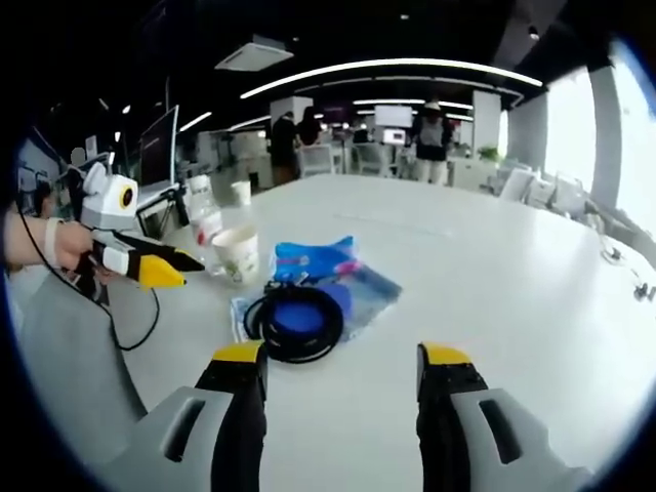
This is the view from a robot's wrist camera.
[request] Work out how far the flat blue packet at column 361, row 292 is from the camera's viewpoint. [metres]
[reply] Depth: 0.292 metres.
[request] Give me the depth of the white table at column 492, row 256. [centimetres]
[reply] 36.9 centimetres or so.
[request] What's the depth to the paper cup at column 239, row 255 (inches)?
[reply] 11.4 inches.
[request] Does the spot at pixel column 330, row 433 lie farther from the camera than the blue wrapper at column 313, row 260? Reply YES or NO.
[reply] NO
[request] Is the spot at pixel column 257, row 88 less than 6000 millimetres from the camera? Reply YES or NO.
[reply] YES
